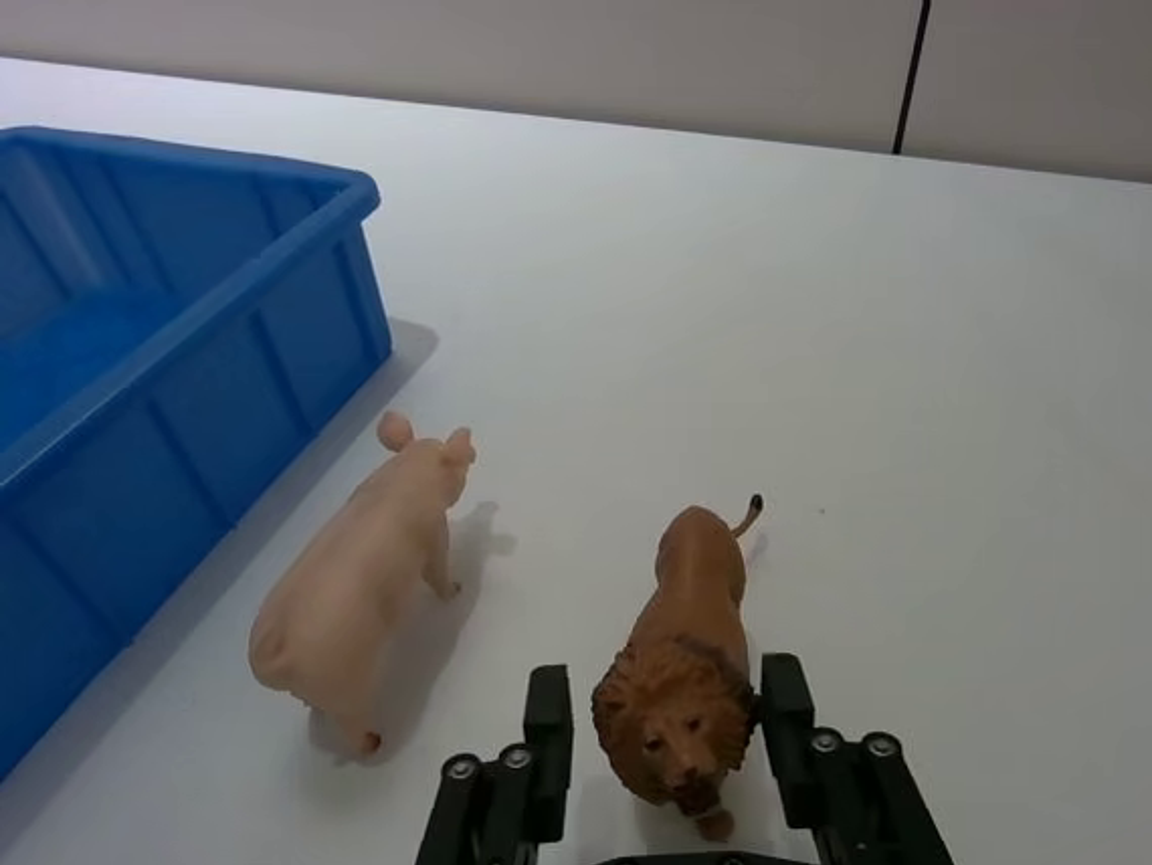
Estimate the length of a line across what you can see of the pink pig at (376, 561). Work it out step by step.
Actual size ≈ 8.3 cm
Edges: (306, 705), (437, 438)
Size in pixels = √((437 - 306)² + (705 - 438)²) = 297 px
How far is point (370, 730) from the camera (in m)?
0.213
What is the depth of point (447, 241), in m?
0.400
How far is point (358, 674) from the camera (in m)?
0.195
